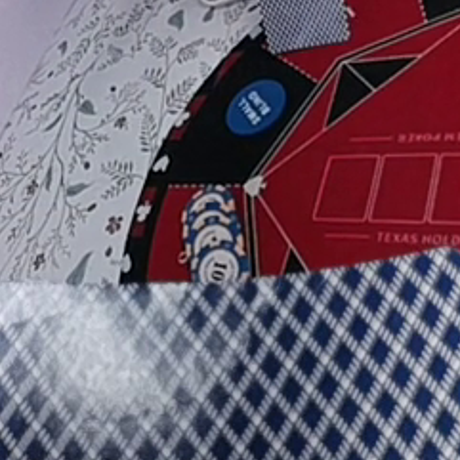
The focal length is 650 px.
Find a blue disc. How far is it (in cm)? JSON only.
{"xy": [260, 104], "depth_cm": 46.4}
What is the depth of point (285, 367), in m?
0.066
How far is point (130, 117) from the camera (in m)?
0.549
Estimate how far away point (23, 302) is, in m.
0.069
